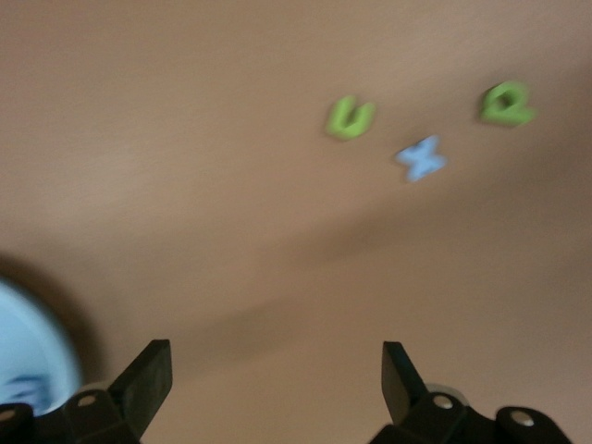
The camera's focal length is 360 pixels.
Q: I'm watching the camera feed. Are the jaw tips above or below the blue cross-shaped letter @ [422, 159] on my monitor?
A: Below.
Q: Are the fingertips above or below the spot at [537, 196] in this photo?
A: Below.
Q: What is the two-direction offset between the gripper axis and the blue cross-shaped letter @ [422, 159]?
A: Right by 3.8 inches, up by 4.0 inches.
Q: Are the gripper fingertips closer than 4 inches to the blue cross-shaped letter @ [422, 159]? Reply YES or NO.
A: NO.
